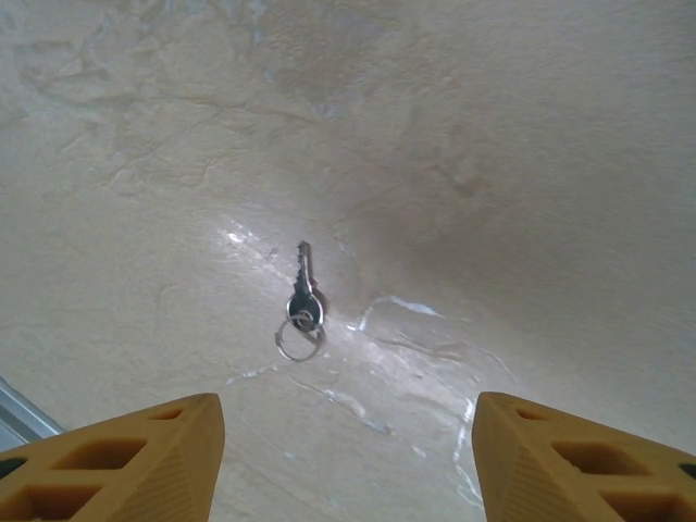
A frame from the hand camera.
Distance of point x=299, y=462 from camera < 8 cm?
no

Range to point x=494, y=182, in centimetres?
12.4 cm

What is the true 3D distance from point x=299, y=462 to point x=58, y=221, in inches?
5.2 in

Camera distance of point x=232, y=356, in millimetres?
158 mm

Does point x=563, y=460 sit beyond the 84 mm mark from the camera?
no

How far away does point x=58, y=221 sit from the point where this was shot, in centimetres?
16.4 cm

